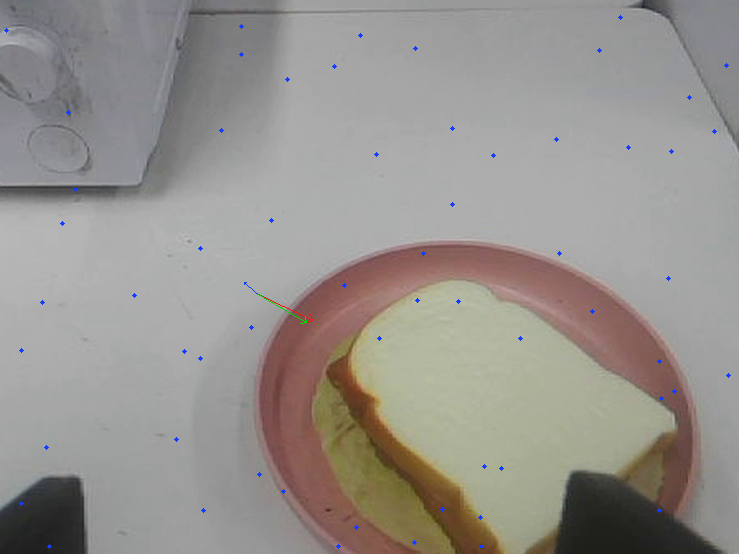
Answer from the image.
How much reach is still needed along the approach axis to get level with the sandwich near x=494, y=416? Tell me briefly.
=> Close to 22 centimeters.
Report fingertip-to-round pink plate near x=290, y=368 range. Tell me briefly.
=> Roughly 31 centimeters.
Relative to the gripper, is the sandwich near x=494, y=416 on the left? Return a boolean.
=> False
